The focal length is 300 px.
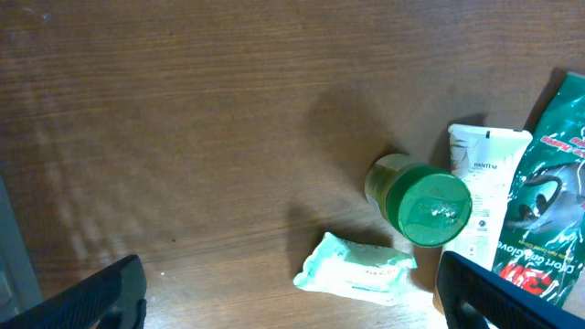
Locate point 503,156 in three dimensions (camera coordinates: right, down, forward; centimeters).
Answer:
(20.9, -0.8, 29.3)

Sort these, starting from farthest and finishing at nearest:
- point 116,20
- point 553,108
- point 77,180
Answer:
1. point 553,108
2. point 77,180
3. point 116,20

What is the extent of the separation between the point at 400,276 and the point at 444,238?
0.281ft

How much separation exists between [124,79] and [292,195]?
0.644ft

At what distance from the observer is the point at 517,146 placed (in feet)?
0.962

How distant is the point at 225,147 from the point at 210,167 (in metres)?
0.026

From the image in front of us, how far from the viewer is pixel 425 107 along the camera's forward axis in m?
0.309

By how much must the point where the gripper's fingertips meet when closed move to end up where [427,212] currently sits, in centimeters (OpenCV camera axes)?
(11.0, 0.5, 14.7)

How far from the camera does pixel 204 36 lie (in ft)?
0.899

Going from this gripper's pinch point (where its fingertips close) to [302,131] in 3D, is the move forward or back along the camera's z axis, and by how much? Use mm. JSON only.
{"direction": "forward", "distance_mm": 207}

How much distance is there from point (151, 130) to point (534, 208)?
423mm

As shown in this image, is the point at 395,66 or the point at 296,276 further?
the point at 296,276

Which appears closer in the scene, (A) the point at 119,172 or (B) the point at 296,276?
(A) the point at 119,172

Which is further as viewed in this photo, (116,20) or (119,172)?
(119,172)

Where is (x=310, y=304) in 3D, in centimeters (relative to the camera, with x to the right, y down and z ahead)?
(2.0, 16.5, 34.9)

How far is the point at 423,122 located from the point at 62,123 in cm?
35.8

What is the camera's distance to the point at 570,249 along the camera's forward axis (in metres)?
0.346

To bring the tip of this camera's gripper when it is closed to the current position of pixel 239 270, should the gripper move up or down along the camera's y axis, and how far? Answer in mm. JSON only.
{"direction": "down", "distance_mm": 83}

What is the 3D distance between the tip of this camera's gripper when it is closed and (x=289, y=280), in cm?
26.2

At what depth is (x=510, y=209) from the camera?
33.5 centimetres

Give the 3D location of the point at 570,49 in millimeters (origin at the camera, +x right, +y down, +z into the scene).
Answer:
(292, -122, 310)

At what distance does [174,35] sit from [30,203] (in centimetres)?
21.9

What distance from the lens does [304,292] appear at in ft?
1.131

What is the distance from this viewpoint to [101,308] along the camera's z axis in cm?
7.4

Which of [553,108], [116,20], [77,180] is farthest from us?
[553,108]

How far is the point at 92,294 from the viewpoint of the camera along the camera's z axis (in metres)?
0.071

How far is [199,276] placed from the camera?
326 millimetres
